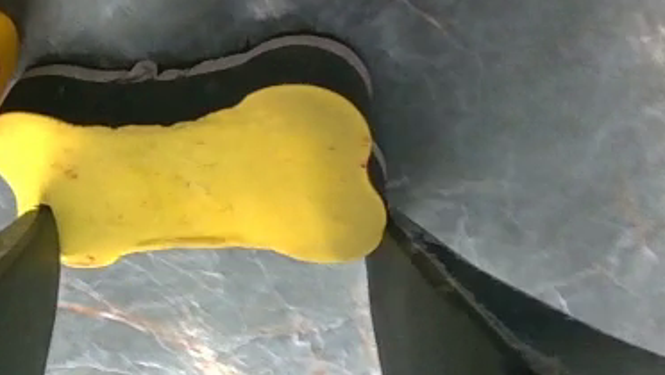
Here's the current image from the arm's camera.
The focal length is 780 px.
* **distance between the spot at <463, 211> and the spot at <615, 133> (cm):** 3
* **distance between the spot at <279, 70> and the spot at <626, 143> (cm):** 6
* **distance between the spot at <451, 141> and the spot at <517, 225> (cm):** 2
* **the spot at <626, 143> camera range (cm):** 14
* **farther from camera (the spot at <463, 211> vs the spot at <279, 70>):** spot at <463, 211>
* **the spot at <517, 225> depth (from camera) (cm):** 15
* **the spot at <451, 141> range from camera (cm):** 14
